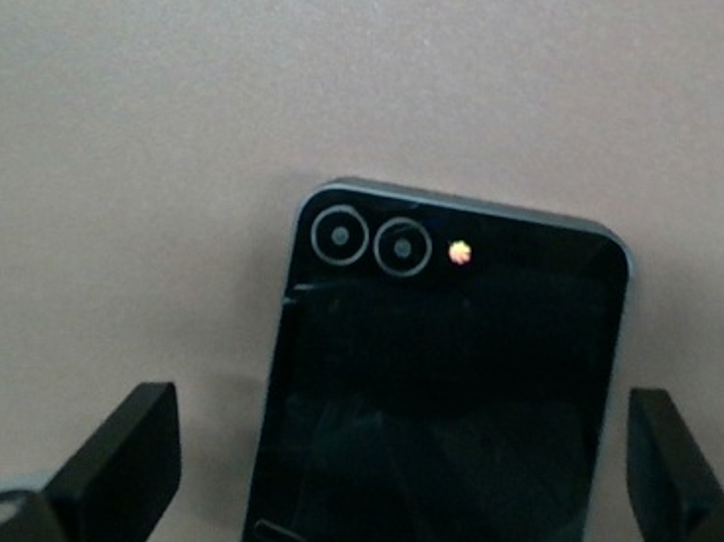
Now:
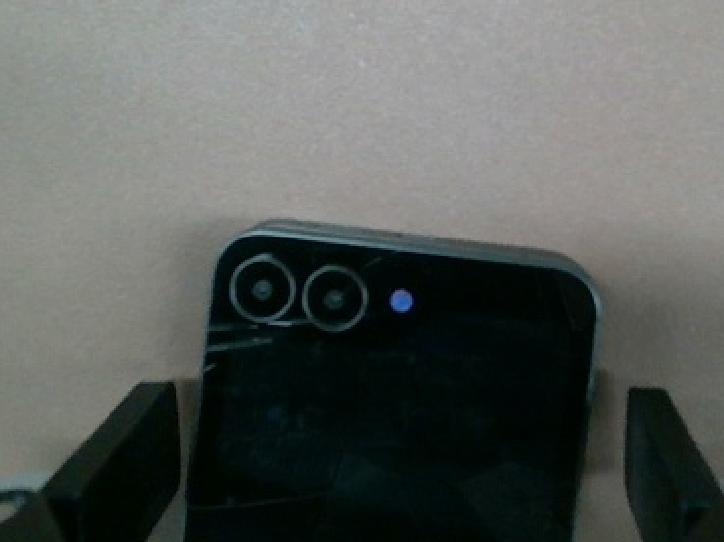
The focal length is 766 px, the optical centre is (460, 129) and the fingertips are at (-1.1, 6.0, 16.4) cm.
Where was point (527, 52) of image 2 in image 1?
[574, 40]
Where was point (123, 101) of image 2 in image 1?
[211, 63]
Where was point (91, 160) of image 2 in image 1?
[181, 115]
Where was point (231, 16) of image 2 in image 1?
out of view
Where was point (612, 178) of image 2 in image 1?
[643, 157]
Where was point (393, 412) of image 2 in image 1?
[444, 353]
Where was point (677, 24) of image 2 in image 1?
[708, 23]
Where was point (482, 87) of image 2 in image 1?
[532, 70]
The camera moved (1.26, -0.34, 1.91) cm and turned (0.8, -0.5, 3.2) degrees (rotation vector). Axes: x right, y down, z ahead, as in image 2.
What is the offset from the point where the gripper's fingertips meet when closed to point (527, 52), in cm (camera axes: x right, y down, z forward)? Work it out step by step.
Match in image 1: (574, 40)
Lens distortion: small
Corrected for the turn = (574, 40) rotated by (-0.8, 0.5, -3.2) degrees = (576, 44)
Disparity in x = 576 - 527 = 49 px
Pixels from centre = 576 - 460 = 116 px
Depth = (focal length · move right - pixels from centre · move ahead) / disparity = (766 · 1.26 - 116 · 1.91) / 49 = (965.16 - 221.56) / 49 = 743.6 / 49 = 15.2 cm
Right of the camera = (x - centre x) · depth / focal length = (527 - 460) · 15.2 / 766 = 1.3 cm
Down from the camera = (y - centre y) · depth / focal length = (52 - 129) · 15.2 / 766 = -1.5 cm
From the fingertips = (right, down, depth) - fingertips = (1.3, -1.5, 15.2) - (-1.1, 6.0, 16.4) = (2.4, -7.5, -1.2) cm
Between the fingers? no
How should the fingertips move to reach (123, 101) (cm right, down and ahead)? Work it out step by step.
Match in image 1: (211, 63)
Lens distortion: small
Corrected for the turn = (211, 63) rotated by (-0.8, 0.5, -3.2) degrees = (216, 88)
Disparity in x = 216 - 123 = 93 px
Pixels from centre = 216 - 460 = -244 px
Depth = (focal length · move right - pixels from centre · move ahead) / disparity = (766 · 1.26 - (-244) · 1.91) / 93 = (965.16 - (-466.04)) / 93 = 1431.2 / 93 = 15.4 cm
Right of the camera = (x - centre x) · depth / focal length = (123 - 460) · 15.4 / 766 = -6.8 cm
Down from the camera = (y - centre y) · depth / focal length = (101 - 129) · 15.4 / 766 = -0.6 cm
From the fingertips = (right, down, depth) - fingertips = (-6.8, -0.6, 15.4) - (-1.1, 6.0, 16.4) = (-5.7, -6.6, -1.0) cm
Between the fingers? no
